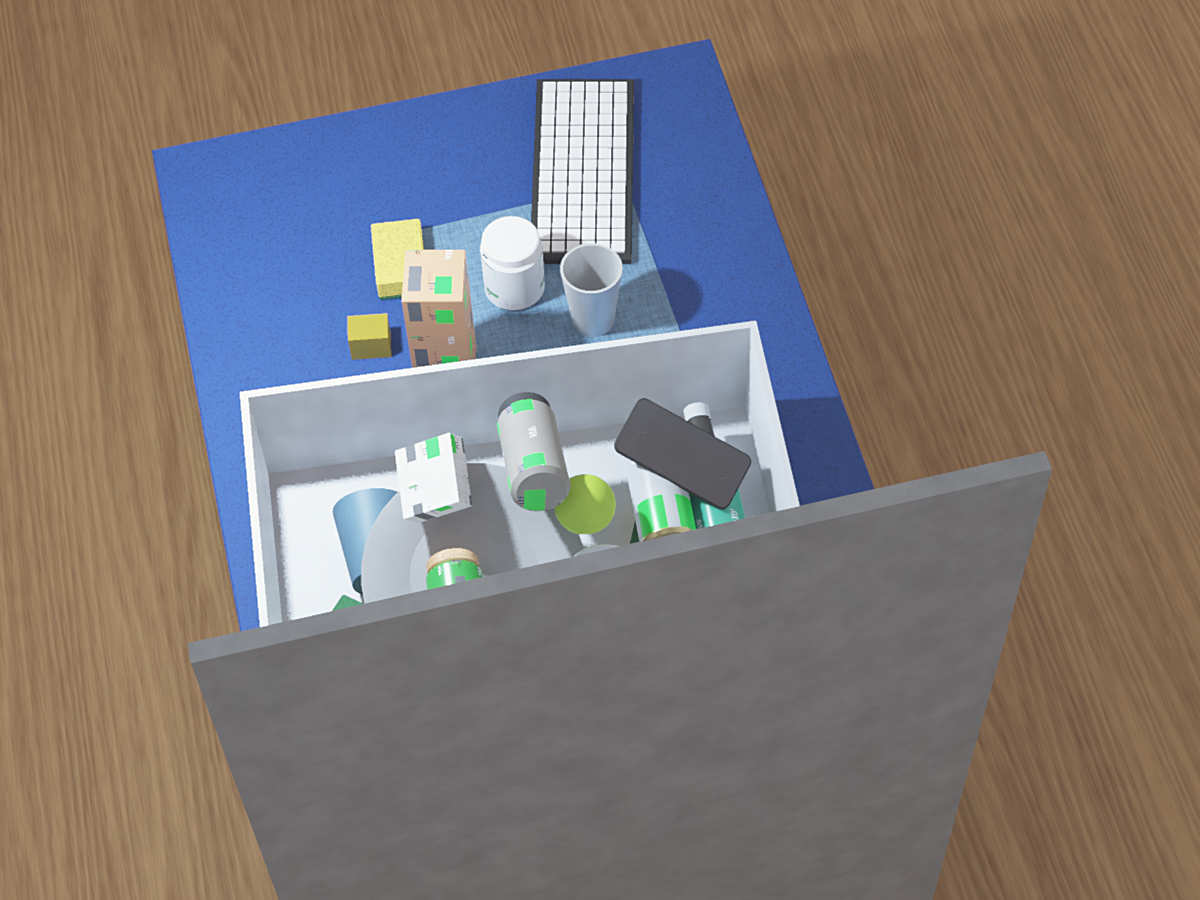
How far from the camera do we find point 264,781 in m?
2.226

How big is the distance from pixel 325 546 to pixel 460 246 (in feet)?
1.526

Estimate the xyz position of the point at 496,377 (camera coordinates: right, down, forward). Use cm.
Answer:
(-12.0, -8.4, 268.2)

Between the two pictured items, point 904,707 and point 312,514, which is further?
point 312,514

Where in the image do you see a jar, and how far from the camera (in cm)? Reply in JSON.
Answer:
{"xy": [512, 263], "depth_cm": 281.9}

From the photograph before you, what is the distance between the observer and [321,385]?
2.644m

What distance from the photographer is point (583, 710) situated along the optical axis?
7.439ft

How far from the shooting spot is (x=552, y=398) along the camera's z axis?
2.737 meters

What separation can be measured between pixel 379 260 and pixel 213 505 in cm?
85.7

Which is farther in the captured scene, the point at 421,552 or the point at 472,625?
the point at 421,552

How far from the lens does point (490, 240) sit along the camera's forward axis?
2831mm

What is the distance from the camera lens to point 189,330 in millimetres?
2898

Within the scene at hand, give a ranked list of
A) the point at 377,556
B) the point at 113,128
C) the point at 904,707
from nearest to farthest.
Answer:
the point at 904,707 → the point at 377,556 → the point at 113,128

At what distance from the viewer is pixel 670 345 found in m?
2.682

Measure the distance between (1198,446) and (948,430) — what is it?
0.393 metres

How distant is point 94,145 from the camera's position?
402.0 centimetres

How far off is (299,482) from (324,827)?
553 millimetres

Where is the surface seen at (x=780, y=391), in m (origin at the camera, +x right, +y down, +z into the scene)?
(0.221, -0.072, 2.832)

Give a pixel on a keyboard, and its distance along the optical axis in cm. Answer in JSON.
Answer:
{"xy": [583, 165], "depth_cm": 300.7}
